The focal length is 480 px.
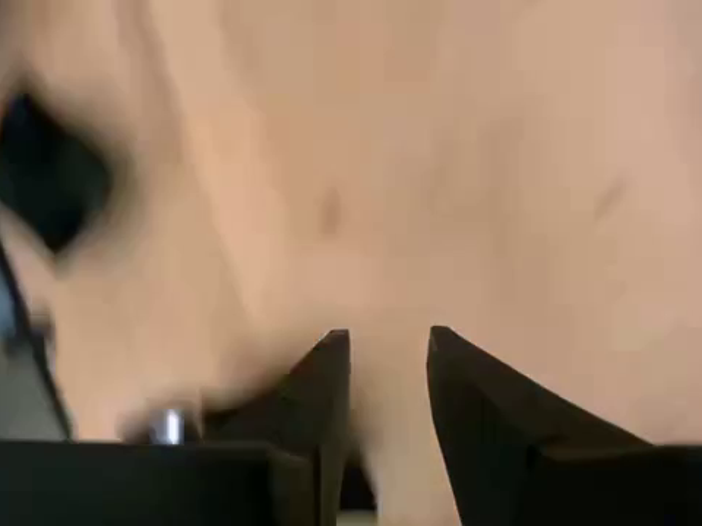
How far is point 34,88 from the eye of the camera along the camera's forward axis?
1.002ft

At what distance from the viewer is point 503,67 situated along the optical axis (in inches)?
8.43

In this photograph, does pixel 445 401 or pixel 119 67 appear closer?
pixel 445 401

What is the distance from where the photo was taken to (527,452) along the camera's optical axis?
2.36 inches

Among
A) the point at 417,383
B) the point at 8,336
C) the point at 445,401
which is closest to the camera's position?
the point at 445,401

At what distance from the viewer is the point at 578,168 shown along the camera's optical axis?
0.696ft

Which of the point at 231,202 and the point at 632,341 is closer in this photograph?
the point at 632,341

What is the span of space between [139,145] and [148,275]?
0.272 ft

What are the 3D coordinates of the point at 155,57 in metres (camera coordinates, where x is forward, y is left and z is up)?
(0.270, 0.113, 0.119)

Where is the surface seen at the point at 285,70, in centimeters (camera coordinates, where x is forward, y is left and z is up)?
(24.7, 3.4, 10.1)

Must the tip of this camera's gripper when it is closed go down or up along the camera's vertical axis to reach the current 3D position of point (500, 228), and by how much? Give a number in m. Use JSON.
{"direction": "up", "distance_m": 0.036}

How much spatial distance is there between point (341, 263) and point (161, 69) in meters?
0.154

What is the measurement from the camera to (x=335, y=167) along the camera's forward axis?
249 mm

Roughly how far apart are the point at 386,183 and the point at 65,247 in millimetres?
217

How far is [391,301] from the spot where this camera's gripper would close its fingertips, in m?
0.146

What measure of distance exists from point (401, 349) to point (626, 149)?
14.2cm

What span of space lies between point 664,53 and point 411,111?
105 millimetres

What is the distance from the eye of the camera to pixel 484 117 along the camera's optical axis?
22.1 cm

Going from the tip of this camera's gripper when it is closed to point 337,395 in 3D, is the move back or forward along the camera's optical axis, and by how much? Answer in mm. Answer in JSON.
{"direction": "back", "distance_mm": 34}

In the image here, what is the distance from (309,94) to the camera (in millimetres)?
246

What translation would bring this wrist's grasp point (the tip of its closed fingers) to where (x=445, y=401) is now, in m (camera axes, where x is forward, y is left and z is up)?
(-0.019, -0.010, -0.007)

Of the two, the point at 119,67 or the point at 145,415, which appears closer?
the point at 119,67

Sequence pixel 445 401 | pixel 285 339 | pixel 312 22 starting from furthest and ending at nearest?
1. pixel 285 339
2. pixel 312 22
3. pixel 445 401

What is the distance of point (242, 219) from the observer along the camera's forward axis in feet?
0.899

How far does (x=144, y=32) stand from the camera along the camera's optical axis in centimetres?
26.9

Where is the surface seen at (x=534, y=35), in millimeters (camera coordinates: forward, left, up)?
(207, -80, 99)

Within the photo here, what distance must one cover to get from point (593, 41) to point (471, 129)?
59 mm
